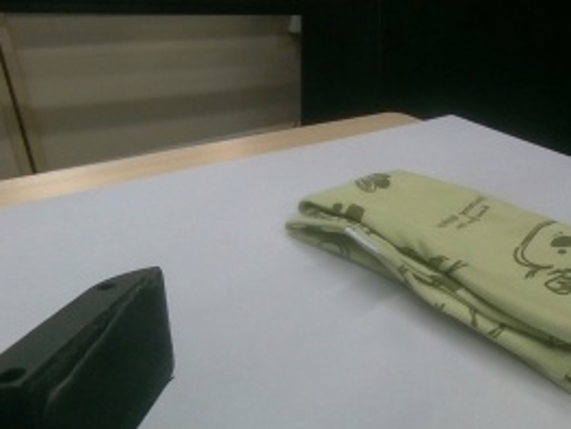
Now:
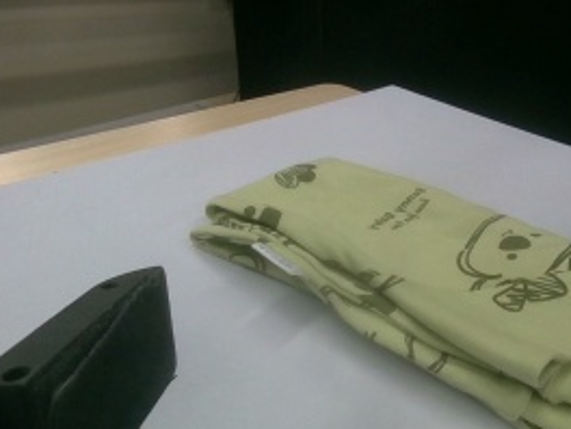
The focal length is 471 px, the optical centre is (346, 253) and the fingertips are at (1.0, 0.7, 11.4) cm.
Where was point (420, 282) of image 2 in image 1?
[482, 269]
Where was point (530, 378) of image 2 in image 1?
out of view
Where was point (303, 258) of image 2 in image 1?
[384, 245]
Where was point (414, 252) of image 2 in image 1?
[476, 246]
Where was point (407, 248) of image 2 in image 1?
[470, 242]
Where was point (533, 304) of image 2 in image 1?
out of view
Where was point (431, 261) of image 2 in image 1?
[491, 253]
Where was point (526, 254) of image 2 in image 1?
out of view
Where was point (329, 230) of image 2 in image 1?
[404, 225]
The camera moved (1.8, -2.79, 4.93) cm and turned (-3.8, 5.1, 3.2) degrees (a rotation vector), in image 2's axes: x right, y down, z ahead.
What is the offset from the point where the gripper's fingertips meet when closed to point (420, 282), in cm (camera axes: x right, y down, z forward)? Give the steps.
In image 1: (482, 269)
Lens distortion: small
With the camera's turn undone = (482, 269) rotated by (3.8, -5.1, -3.2) degrees = (437, 231)
Disparity in y = 231 - 282 = -51 px
Pixels from centre = 231 - 253 = -22 px
Depth = (focal length * move down - pixels from centre * move ahead) / disparity = (471 * (-2.79) - (-22) * 4.93) / (-51) = (-1314.09 - (-108.46)) / (-51) = -1205.63 / (-51) = 23.6 cm
Right of the camera = (x - centre x) * depth / focal length = (420 - 346) * 23.6 / 471 = 3.7 cm
Down from the camera = (y - centre y) * depth / focal length = (282 - 253) * 23.6 / 471 = 1.5 cm
From the fingertips = (right, down, depth) - fingertips = (3.7, 1.5, 23.6) - (1.0, 0.7, 11.4) = (2.7, 0.8, 12.2) cm
Would the fingertips close on that exact spot? no
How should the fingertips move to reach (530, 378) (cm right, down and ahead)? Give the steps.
In image 1: out of view, so can't triangulate
Depth ~ 17.8 cm
Right of the camera = (x - centre x) * depth / focal length = (530 - 346) * 17.8 / 471 = 7.0 cm
Down from the camera = (y - centre y) * depth / focal length = (378 - 253) * 17.8 / 471 = 4.7 cm
From the fingertips = (right, down, depth) - fingertips = (7.0, 4.7, 17.8) - (1.0, 0.7, 11.4) = (6.0, 4.0, 6.4) cm
Would the fingertips close on that exact spot? no
